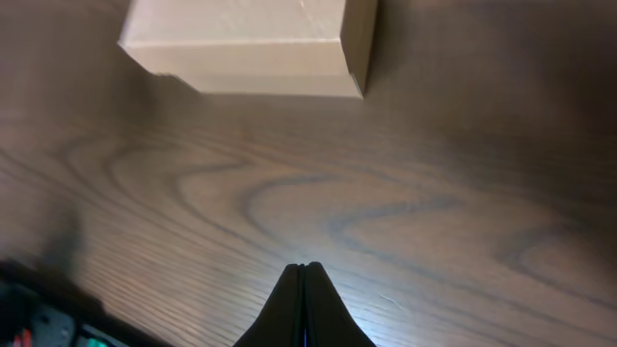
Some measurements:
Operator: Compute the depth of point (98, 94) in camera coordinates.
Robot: About 17 in
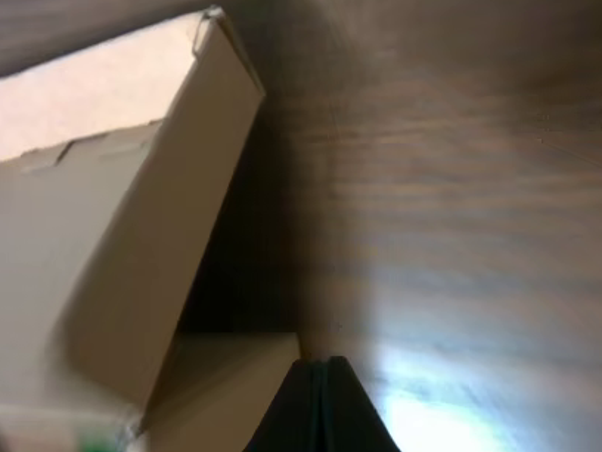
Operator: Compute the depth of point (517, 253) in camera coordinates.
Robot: About 7 in
